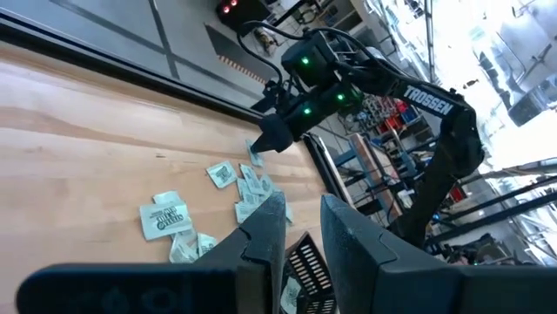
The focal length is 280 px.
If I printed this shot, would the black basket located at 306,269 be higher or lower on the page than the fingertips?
lower
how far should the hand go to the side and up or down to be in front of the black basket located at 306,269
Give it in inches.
right by 1.2, then down by 9.9
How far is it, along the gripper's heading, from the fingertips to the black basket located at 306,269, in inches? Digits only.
10.0
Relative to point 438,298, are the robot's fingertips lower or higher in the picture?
higher
